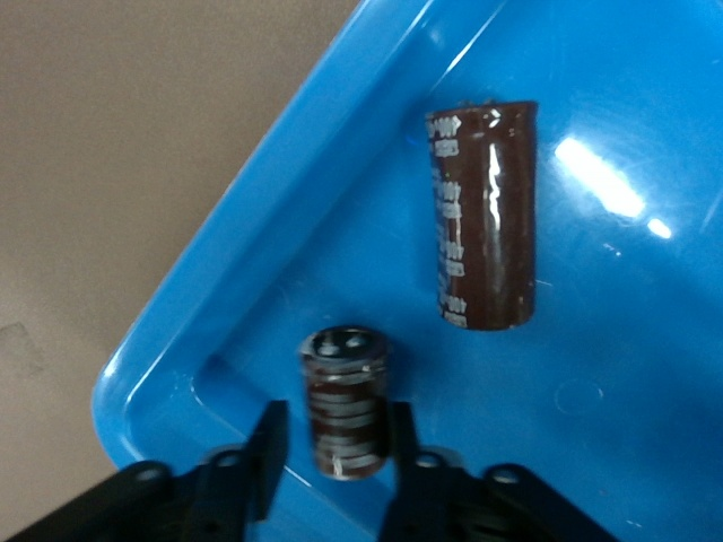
Query: How much is the width of the dark electrolytic capacitor?
Result: 2.5 cm
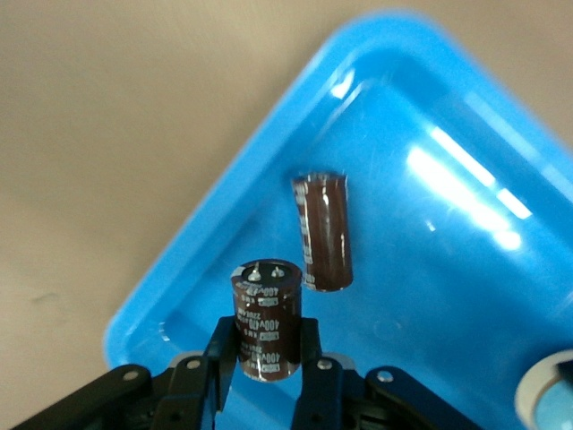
Query: How much is the width of the dark brown capacitor?
Result: 2.7 cm
